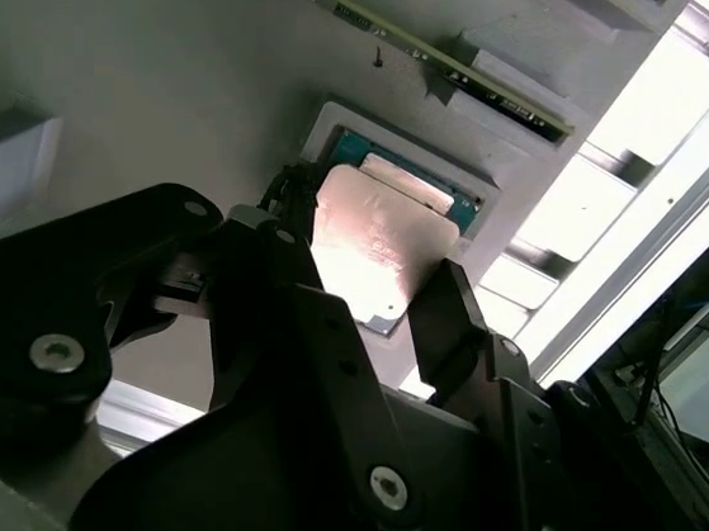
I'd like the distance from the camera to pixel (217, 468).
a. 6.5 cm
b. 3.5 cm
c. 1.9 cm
a
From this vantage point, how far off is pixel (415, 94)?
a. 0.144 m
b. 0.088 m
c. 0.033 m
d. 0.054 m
a
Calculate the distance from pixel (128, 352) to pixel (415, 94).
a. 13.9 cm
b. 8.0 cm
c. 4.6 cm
a
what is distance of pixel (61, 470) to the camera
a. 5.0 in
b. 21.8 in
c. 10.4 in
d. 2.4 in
d
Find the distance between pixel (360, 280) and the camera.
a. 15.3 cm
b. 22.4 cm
a
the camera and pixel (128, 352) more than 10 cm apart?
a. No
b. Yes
b
